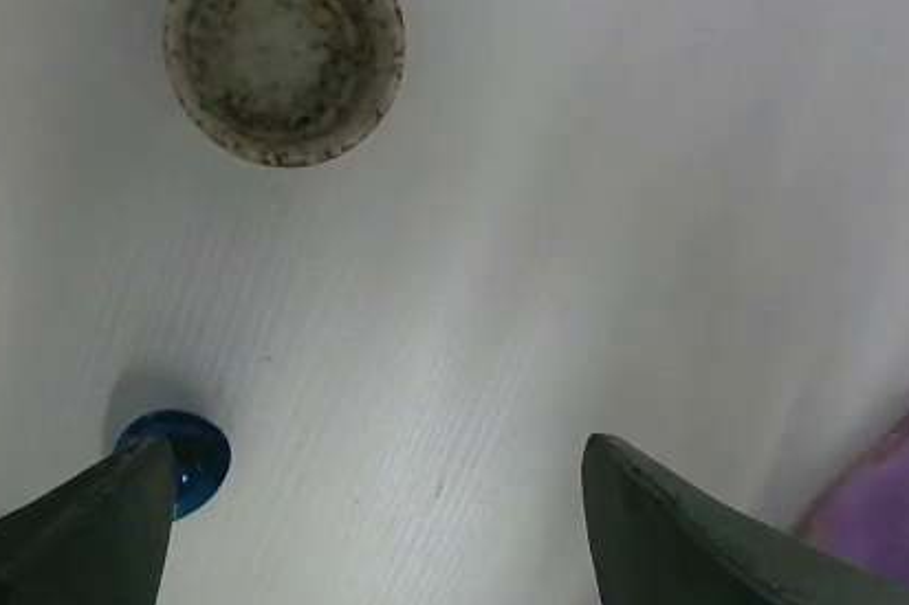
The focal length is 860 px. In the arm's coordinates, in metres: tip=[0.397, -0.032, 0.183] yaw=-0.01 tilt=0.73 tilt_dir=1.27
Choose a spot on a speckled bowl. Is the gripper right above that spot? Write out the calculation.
Speckled bowl: at (282, 20)
Where the gripper would land: (264, 322)
Error right in the image ≈ 0.007 m
Error up in the image ≈ 0.102 m
Image right, in the arm's axes = (cos(yaw), sin(yaw)) = (cos(-0.01), sin(-0.01)) = (1.000, -0.010)
Image up, in the arm's axes = (-sin(yaw), cos(yaw)) = (0.010, 1.000)
Move = error right × image right + error up × image up = 0.007 × (1.000, -0.010) + 0.102 × (0.010, 1.000) = (0.008, 0.102) m
Goal = tip + move = (0.397, -0.032) + (0.008, 0.102) = (0.405, 0.070) m
Distance to move = √(0.008² + 0.102²) = 0.102 m
Lined up (within 0.02 m)? 0.102 ≥ 0.02, so no
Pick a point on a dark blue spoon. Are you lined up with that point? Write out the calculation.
Dark blue spoon: at (199, 445)
Where the gripper would land: (264, 322)
Error right in the image ≈ -0.026 m
Error up in the image ≈ -0.038 m
Image right, in the arm's axes = (cos(yaw), sin(yaw)) = (cos(-0.01), sin(-0.01)) = (1.000, -0.010)
Image up, in the arm's axes = (-sin(yaw), cos(yaw)) = (0.010, 1.000)
Move = error right × image right + error up × image up = -0.026 × (1.000, -0.010) + (-0.038) × (0.010, 1.000) = (-0.026, -0.038) m
Goal = tip + move = (0.397, -0.032) + (-0.026, -0.038) = (0.371, -0.070) m
Distance to move = √((-0.026)² + (-0.038)²) = 0.046 m
Lined up (within 0.02 m)? 0.046 ≥ 0.02, so no
